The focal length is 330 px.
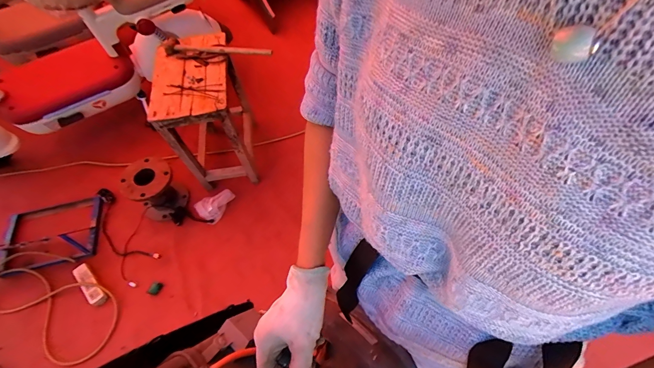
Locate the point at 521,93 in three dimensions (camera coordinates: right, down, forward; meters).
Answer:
(0.086, -0.040, 0.143)

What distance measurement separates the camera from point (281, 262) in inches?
48.76

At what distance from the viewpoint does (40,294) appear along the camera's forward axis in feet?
4.186

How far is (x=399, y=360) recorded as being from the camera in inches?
23.09

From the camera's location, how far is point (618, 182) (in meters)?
0.132

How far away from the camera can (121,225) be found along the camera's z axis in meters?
1.416

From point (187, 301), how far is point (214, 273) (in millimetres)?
136

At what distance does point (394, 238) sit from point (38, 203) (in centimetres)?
214.0

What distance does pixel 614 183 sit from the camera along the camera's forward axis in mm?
133

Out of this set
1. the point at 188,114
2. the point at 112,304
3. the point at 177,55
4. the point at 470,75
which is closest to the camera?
the point at 470,75

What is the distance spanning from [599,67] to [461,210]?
9.5 centimetres

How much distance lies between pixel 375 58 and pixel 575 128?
11.4 centimetres

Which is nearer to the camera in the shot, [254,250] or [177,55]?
[177,55]

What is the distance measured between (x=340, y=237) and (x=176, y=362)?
23.6cm

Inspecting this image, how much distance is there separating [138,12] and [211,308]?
1189mm

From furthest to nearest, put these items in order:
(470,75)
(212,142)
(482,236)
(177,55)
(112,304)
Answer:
1. (212,142)
2. (112,304)
3. (177,55)
4. (482,236)
5. (470,75)

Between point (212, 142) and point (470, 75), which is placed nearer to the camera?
point (470, 75)

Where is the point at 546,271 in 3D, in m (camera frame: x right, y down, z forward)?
(0.112, 0.045, 0.167)

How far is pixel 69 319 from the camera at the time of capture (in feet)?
3.999

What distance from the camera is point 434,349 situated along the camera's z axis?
0.330 m

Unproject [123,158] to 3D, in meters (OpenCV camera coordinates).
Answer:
(-1.061, -0.133, 1.703)

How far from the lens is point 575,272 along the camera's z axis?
156mm

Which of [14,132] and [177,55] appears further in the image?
[14,132]
